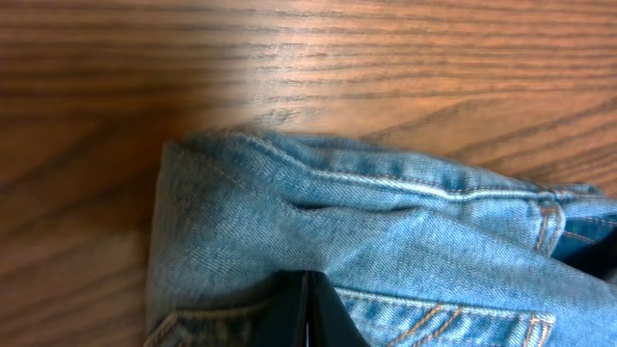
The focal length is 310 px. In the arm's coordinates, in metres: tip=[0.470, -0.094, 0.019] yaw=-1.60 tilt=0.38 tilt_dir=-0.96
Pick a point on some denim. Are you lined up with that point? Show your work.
Denim: at (440, 240)
Spot straight below the gripper: (296, 266)
Error right in the image ≈ 0.060 m
Error up in the image ≈ 0.001 m
Image right, in the arm's axes = (cos(yaw), sin(yaw)) = (cos(-1.60), sin(-1.60)) = (-0.029, -1.000)
Image up, in the arm's axes = (-sin(yaw), cos(yaw)) = (1.000, -0.029)
Move = error right * image right + error up * image up = 0.060 * (-0.029, -1.000) + 0.001 * (1.000, -0.029) = (-0.001, -0.060) m
New position = tip + move = (0.470, -0.094) + (-0.001, -0.060) = (0.469, -0.154) m
Length of the move = sqrt((-0.001)^2 + (-0.060)^2) = 0.060 m
Lined up (within 0.02 m)? 0.060 >= 0.02, so no
